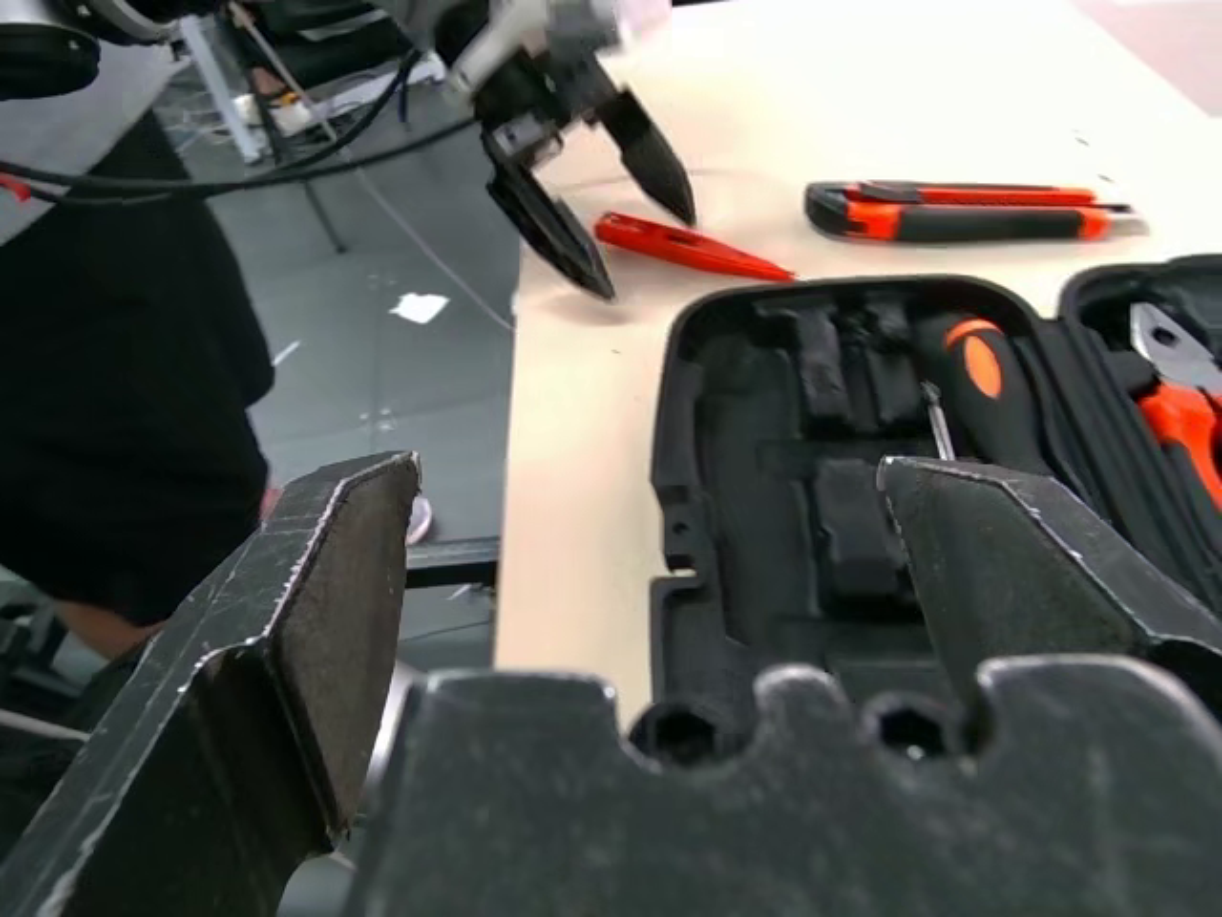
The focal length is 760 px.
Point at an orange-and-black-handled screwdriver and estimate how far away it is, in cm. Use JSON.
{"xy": [965, 352], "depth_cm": 27.6}
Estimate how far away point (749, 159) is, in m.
0.434
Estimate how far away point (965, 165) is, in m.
0.402
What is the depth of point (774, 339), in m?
0.313
